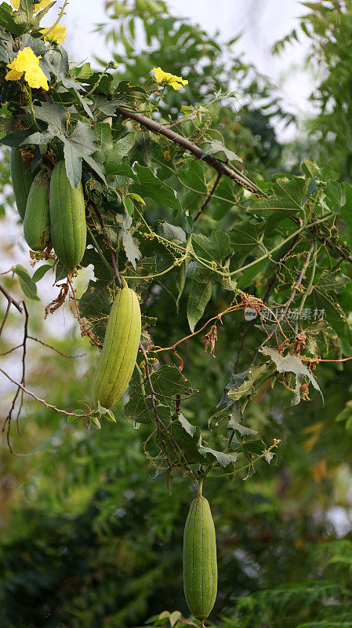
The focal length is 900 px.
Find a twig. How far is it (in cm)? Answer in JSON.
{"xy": [190, 149], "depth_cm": 161.5}
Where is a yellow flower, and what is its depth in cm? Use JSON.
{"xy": [27, 69], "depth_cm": 124.5}
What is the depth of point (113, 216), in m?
1.389
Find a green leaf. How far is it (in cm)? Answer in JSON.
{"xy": [80, 152], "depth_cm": 127.3}
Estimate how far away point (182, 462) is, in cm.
144.6
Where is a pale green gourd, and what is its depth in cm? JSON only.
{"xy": [199, 559], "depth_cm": 133.4}
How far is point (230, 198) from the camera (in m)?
1.872
